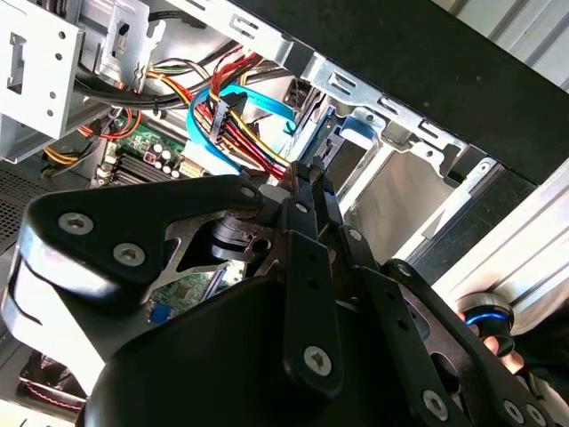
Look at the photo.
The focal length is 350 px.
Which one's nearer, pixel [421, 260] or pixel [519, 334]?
pixel [421, 260]

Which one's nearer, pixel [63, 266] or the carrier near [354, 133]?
pixel [63, 266]

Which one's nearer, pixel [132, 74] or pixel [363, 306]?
pixel [363, 306]

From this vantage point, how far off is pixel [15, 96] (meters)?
~0.174 metres

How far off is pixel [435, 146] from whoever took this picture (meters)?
~0.174 metres

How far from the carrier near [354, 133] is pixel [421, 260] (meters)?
~0.080 metres

